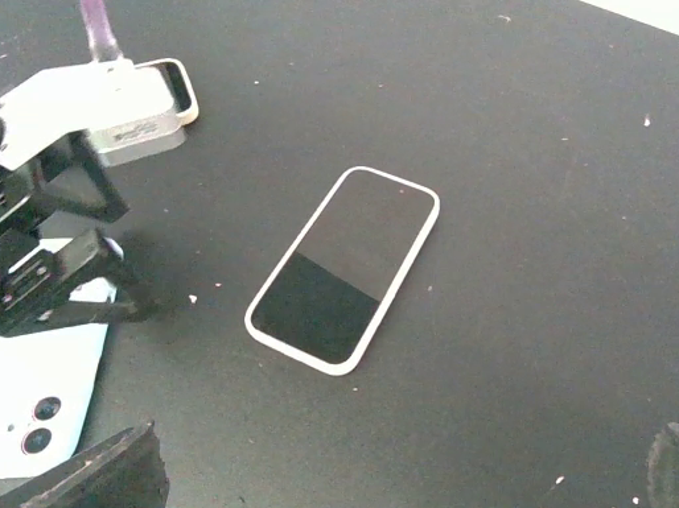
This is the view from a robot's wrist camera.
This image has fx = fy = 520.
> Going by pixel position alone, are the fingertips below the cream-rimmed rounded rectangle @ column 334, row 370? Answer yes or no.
yes
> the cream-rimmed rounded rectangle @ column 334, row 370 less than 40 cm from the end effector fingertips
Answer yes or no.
yes
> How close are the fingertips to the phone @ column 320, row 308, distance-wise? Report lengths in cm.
about 23.0 cm
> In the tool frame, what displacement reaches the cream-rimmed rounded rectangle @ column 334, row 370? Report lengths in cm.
left: 3.9 cm; down: 10.9 cm; forward: 17.3 cm
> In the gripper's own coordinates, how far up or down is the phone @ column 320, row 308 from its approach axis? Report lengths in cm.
down: 8.7 cm
